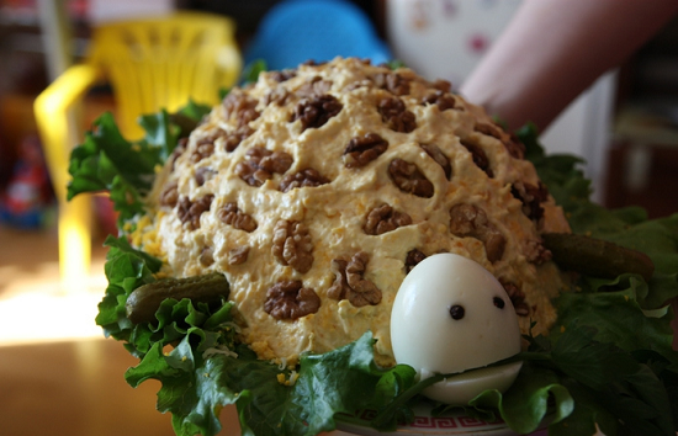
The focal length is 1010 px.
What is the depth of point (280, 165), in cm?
40.7
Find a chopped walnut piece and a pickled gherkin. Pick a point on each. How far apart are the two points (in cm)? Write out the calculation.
Chopped walnut piece: at (477, 229), depth ≈ 39.8 cm
Pickled gherkin: at (596, 256), depth ≈ 40.9 cm
Offset across the image ≈ 5.1 cm
Depth offset = 40.9 − 39.8 = 1.1 cm
Distance = √(offset across the image² + depth offset²) = √(5.1² + 1.1²) = 5.2 cm
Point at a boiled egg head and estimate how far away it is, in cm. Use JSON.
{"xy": [455, 328], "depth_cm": 35.2}
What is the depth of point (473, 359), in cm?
35.3
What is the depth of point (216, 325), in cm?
38.2
